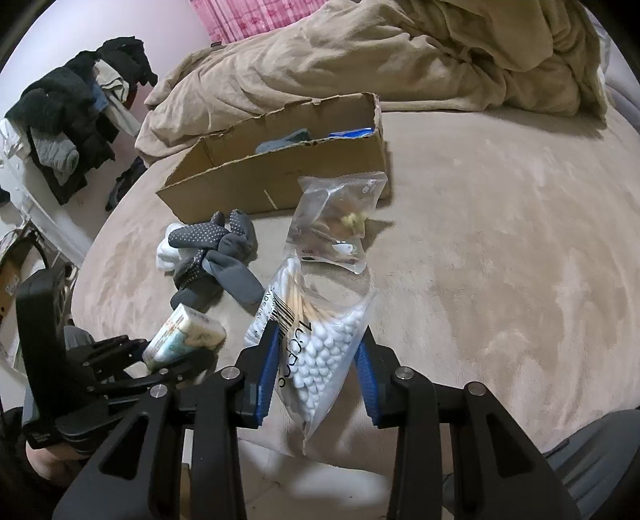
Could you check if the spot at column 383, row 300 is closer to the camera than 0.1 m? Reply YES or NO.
NO.

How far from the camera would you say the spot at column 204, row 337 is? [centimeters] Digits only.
17.1

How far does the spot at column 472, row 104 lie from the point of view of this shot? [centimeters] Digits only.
28.3

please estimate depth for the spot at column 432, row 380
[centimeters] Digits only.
13.0

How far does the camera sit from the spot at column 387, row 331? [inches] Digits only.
6.1

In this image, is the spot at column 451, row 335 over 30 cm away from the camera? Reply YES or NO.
NO.

